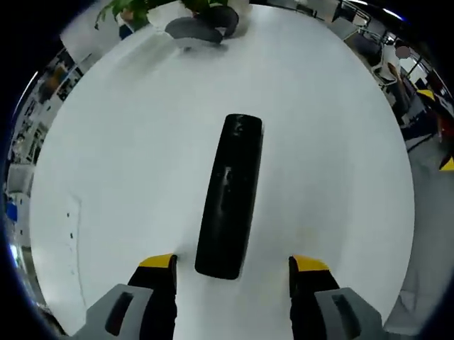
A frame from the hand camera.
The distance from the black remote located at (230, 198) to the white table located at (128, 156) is 13.8 cm.
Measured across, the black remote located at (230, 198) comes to 4.2 cm.
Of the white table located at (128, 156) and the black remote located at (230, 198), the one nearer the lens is the black remote.
